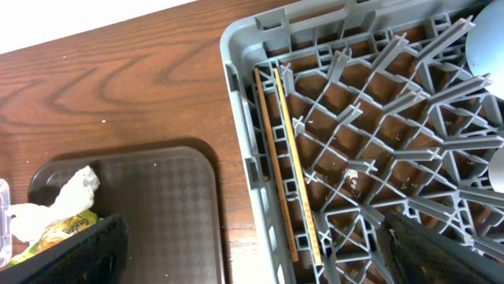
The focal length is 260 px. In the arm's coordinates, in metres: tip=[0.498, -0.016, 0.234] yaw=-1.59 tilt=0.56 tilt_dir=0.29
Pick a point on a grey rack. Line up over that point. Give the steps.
Grey rack: pixel (370, 20)
Where the gripper would land: (285, 189)
Offset right in the image ≈ 0.098 m
Offset up in the image ≈ 0.186 m
Image right, in the arm's axes = (cos(yaw), sin(yaw)) = (cos(-1.59), sin(-1.59)) = (-0.019, -1.000)
Image up, in the arm's axes = (-sin(yaw), cos(yaw)) = (1.000, -0.019)
Move = offset right · image right + offset up · image up = 0.098 · (-0.019, -1.000) + 0.186 · (1.000, -0.019) = (0.184, -0.102) m
Goal = tip + move = (0.498, -0.016) + (0.184, -0.102) = (0.682, -0.118) m
Length of the move = √(0.184² + (-0.102)²) = 0.210 m
Lined up before the move (within 0.02 m)? 0.210 ≥ 0.02, so no
